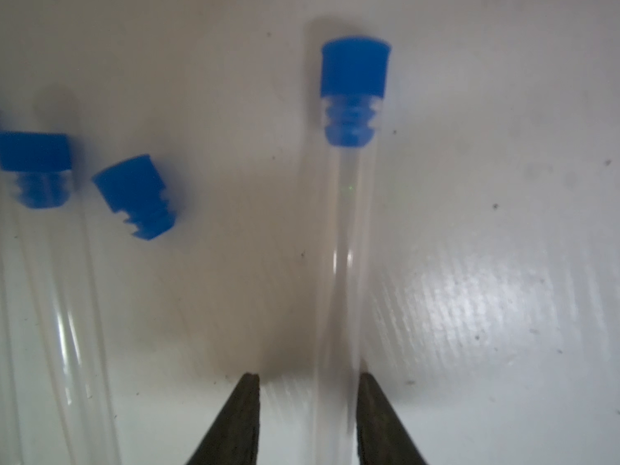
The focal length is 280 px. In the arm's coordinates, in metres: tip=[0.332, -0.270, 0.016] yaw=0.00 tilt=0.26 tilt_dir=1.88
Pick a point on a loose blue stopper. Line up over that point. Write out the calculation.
Loose blue stopper: at (133, 195)
Where the gripper would land: (309, 379)
Error right in the image ≈ -0.049 m
Error up in the image ≈ 0.063 m
Image right, in the arm's axes = (cos(yaw), sin(yaw)) = (cos(0.00), sin(0.00)) = (1.000, 0.000)
Image up, in the arm's axes = (-sin(yaw), cos(yaw)) = (0.000, 1.000)
Move = error right * image right + error up * image up = -0.049 * (1.000, 0.000) + 0.063 * (0.000, 1.000) = (-0.049, 0.063) m
Goal = tip + move = (0.332, -0.270) + (-0.049, 0.063) = (0.283, -0.207) m
Length of the move = sqrt((-0.049)^2 + 0.063^2) = 0.080 m
Lined up before moving (within 0.02 m)? 0.080 >= 0.02, so no
